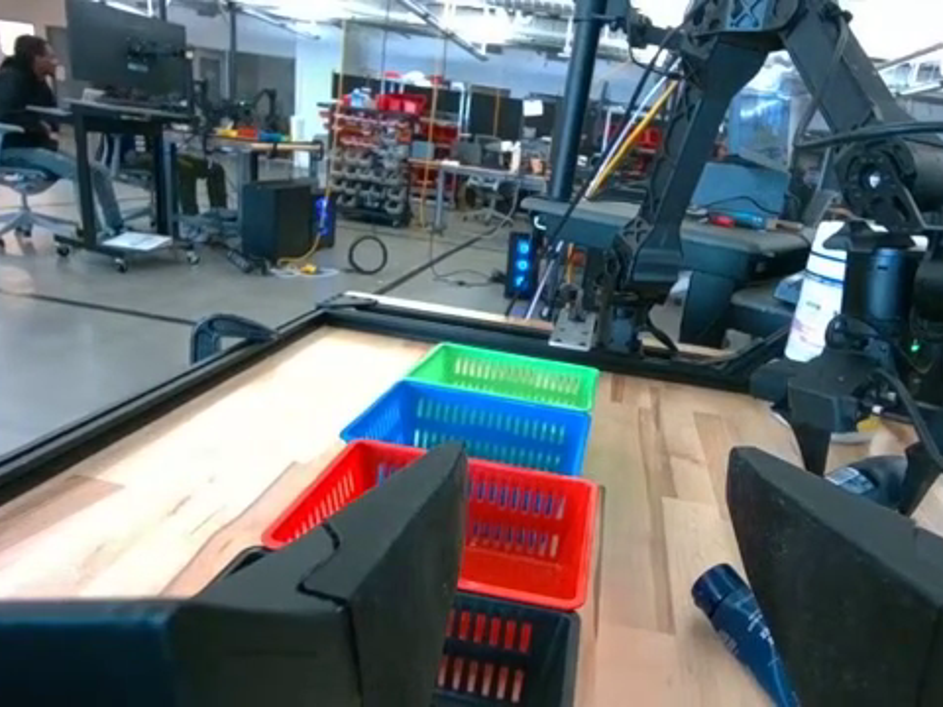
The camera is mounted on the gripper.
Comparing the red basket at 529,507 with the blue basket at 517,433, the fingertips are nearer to the red basket.
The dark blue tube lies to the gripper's right.
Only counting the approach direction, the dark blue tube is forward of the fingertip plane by 171 millimetres.
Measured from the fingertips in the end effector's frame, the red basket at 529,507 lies 18 millimetres to the left, 150 millimetres down and 219 millimetres forward.
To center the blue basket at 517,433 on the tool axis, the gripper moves 27 millimetres to the left and 136 millimetres down.
